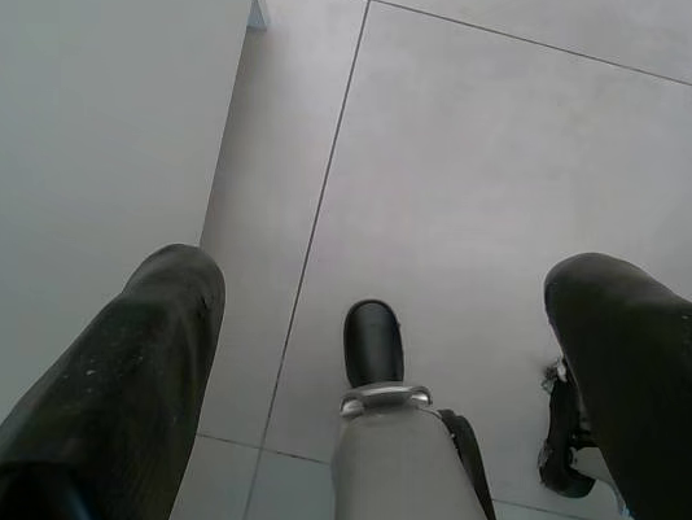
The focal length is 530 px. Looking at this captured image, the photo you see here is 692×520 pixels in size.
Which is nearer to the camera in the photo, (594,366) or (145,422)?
(145,422)

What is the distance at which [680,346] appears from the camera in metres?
0.07

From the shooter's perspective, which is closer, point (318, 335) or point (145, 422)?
point (145, 422)

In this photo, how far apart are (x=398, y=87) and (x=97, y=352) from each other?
636 mm

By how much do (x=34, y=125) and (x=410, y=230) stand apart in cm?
47.5

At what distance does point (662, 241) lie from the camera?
0.67m

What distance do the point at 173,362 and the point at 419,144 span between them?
61.5 centimetres

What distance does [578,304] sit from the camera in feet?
0.30

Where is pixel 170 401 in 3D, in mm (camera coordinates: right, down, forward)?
(-24, 19, 72)

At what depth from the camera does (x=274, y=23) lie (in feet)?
2.13

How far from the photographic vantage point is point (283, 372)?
67.1 cm

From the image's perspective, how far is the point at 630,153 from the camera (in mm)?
663

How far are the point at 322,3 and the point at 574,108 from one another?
1.128 ft

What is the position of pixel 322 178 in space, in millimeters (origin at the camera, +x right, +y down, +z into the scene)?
(-30, -102, 657)

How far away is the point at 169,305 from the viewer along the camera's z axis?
0.257 ft

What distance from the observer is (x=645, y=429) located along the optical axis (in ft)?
0.24

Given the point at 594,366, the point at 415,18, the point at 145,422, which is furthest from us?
the point at 415,18

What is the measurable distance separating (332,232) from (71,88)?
41.8cm

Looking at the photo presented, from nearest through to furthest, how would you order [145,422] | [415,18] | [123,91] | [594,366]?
[145,422] < [594,366] < [123,91] < [415,18]

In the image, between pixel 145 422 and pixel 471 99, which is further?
pixel 471 99

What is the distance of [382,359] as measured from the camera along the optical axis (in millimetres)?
637

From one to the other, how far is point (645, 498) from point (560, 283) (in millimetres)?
38

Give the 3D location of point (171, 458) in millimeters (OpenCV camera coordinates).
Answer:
(-24, 27, 72)
